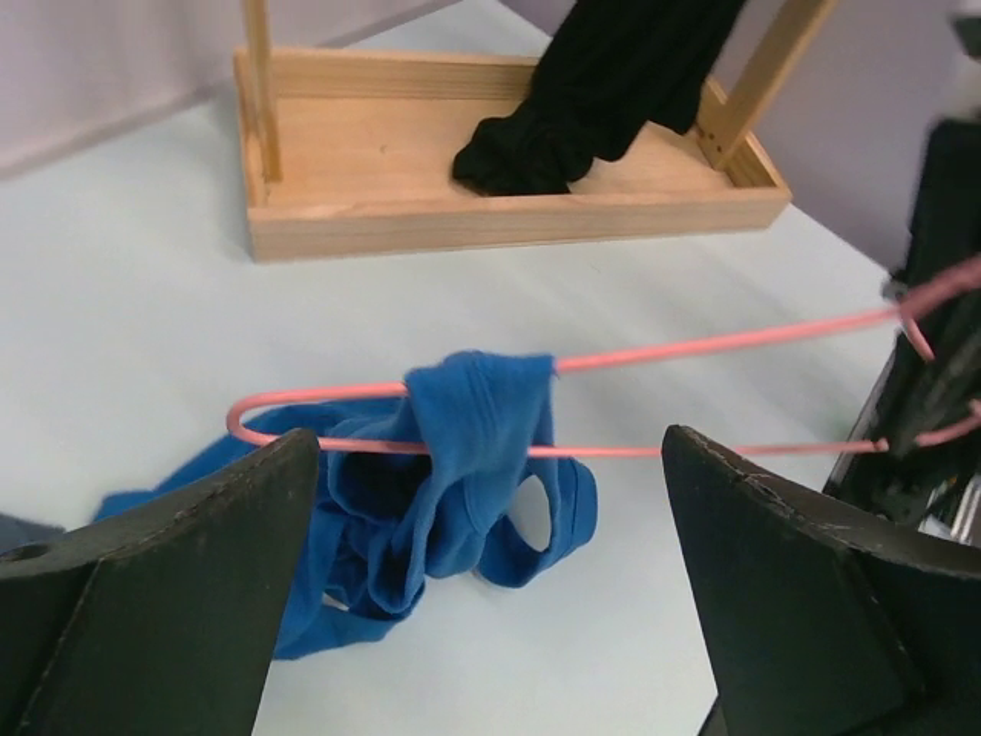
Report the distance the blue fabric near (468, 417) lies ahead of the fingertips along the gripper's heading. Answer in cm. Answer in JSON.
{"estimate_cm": 3.6}
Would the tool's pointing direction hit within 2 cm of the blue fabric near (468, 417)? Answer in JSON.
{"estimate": false}
